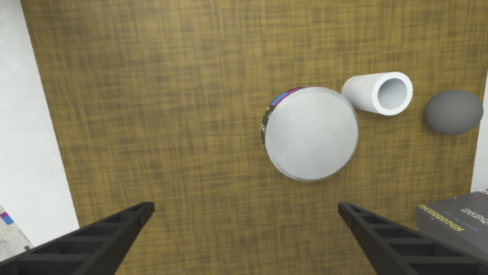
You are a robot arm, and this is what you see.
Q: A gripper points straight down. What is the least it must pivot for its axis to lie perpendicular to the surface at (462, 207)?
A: 90°.
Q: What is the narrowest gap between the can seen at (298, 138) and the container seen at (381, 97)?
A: 0.006 m.
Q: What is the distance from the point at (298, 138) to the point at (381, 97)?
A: 0.086 m.
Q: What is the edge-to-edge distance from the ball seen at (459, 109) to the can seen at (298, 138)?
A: 0.075 m.
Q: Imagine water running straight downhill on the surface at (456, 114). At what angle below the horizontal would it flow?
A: 37°.
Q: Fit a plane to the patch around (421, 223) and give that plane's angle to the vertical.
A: 0°.
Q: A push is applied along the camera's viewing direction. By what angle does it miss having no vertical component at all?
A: 77°.
